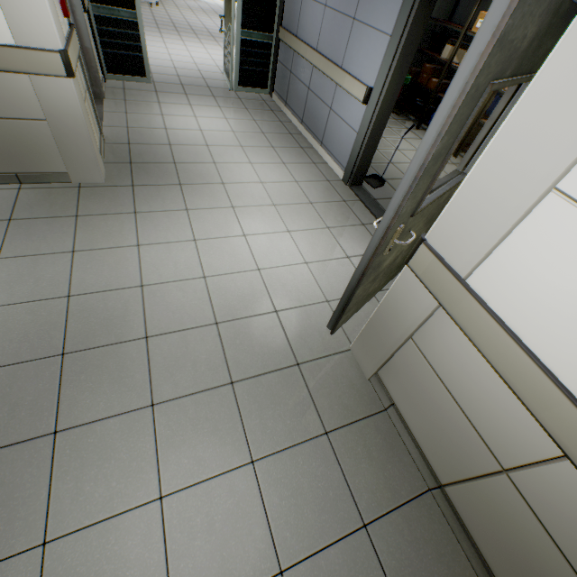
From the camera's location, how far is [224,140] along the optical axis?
434cm

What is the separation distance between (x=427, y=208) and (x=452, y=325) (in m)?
0.88

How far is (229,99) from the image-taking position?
5492mm

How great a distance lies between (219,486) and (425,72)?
7.91m

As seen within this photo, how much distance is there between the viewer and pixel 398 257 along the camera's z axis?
2.36 metres

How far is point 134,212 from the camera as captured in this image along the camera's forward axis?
2.93m

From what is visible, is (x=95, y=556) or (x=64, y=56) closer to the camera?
(x=95, y=556)

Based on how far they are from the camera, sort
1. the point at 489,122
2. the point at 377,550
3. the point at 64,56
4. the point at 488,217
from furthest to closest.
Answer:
the point at 64,56
the point at 489,122
the point at 377,550
the point at 488,217

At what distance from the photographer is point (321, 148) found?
4.57m

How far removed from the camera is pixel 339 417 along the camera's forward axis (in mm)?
1964

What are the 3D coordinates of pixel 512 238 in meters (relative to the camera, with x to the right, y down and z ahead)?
(0.89, -0.20, 1.15)

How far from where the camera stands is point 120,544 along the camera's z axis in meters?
1.38

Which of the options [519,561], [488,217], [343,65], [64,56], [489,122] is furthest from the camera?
[343,65]

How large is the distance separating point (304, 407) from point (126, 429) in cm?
109

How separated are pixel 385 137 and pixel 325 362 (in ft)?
17.2

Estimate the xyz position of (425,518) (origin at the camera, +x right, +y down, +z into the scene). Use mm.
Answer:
(793, 1338, 1676)

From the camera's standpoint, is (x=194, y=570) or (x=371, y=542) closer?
(x=194, y=570)

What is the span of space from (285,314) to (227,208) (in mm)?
1531

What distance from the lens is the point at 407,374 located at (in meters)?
1.83

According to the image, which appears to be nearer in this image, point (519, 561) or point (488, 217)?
point (488, 217)

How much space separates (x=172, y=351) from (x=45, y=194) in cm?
225

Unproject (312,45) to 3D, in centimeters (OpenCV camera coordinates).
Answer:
(36, -370, 439)

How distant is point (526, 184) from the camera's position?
105cm
